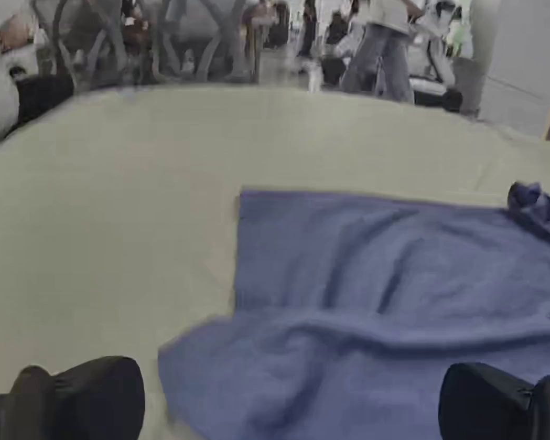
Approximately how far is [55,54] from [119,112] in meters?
1.057

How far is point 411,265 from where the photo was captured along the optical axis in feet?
0.947

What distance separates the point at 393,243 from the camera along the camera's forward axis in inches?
12.48

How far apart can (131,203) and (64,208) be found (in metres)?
0.108

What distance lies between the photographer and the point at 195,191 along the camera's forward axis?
40.1 cm

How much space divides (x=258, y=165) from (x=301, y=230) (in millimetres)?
177

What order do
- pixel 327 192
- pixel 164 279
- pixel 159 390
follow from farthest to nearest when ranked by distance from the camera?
pixel 327 192 → pixel 164 279 → pixel 159 390

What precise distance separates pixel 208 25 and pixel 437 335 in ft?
4.374

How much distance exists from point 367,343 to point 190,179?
329mm

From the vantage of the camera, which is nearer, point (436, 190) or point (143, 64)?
point (436, 190)

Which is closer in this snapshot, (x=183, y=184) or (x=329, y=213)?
(x=329, y=213)

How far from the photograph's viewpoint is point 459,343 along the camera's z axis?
212 mm

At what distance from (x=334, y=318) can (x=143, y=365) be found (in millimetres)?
160

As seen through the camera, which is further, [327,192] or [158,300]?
[327,192]

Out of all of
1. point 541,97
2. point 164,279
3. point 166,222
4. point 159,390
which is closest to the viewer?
point 159,390

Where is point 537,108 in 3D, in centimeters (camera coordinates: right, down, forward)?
(289.6, -127.7, 230.2)

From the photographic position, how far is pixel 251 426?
16.5cm

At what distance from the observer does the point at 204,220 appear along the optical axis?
13.71 inches

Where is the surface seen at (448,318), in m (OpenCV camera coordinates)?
(0.159, 0.091, 0.235)

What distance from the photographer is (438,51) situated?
238.6 centimetres

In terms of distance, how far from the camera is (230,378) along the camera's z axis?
195 millimetres

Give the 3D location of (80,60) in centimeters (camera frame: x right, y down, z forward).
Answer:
(-100.8, -81.7, 118.9)

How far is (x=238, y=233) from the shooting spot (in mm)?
328
